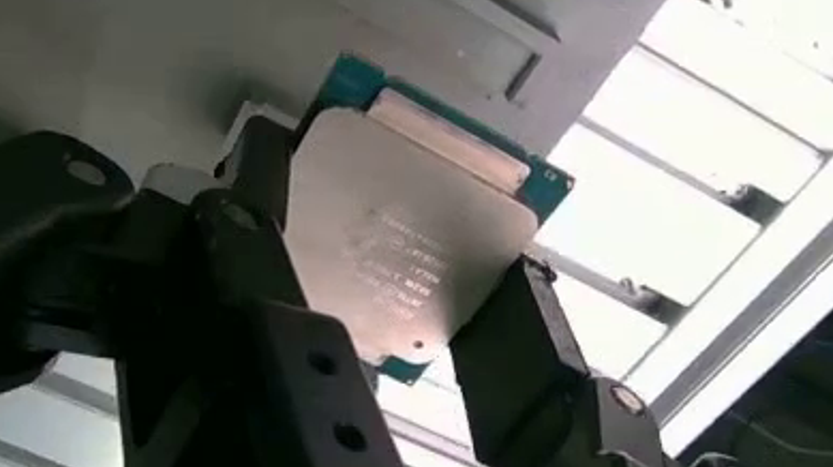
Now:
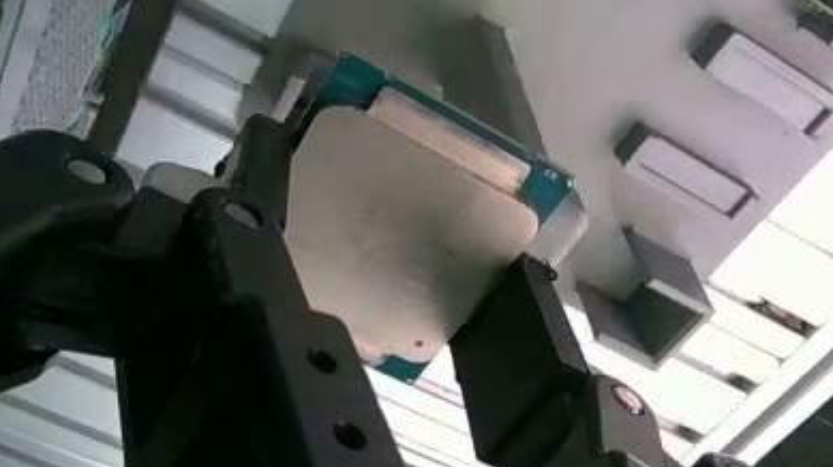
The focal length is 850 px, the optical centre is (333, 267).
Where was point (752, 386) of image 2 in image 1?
out of view
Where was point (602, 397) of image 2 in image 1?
on the gripper
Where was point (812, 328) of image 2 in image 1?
hidden
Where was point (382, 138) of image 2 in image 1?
moved
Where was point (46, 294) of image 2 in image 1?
on the gripper
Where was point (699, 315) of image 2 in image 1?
hidden
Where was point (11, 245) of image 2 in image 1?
on the gripper
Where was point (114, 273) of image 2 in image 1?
on the gripper
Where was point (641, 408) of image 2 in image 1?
on the gripper
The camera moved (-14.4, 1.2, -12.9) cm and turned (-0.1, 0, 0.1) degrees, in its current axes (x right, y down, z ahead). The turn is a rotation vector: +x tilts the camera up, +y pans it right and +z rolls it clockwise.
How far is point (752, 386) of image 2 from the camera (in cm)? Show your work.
Same point in image 1: out of view, so can't triangulate
Depth ≈ 42.3 cm
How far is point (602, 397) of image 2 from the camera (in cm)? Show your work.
Same point in image 1: it moves with the camera, so can't triangulate
Depth ≈ 11.6 cm
